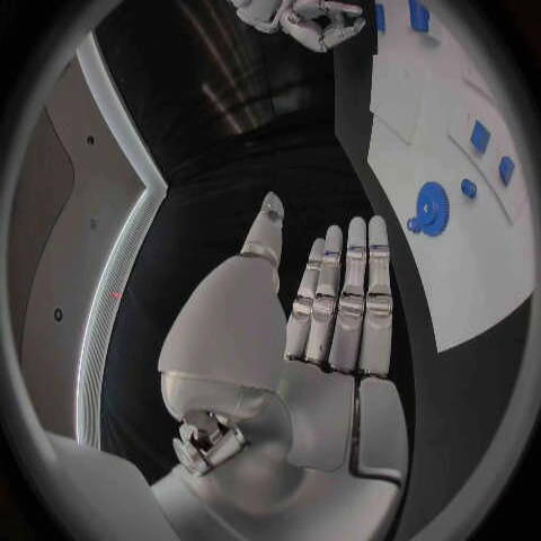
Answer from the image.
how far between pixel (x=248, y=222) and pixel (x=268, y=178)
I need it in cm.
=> Around 37.6 centimetres
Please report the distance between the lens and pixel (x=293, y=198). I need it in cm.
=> Around 93.7 centimetres
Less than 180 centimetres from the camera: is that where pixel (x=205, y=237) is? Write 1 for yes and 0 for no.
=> 1
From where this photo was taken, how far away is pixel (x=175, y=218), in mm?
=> Around 1266 millimetres
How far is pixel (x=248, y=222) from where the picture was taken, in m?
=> Around 0.949 metres
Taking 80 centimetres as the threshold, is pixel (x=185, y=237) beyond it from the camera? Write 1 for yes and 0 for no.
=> 1
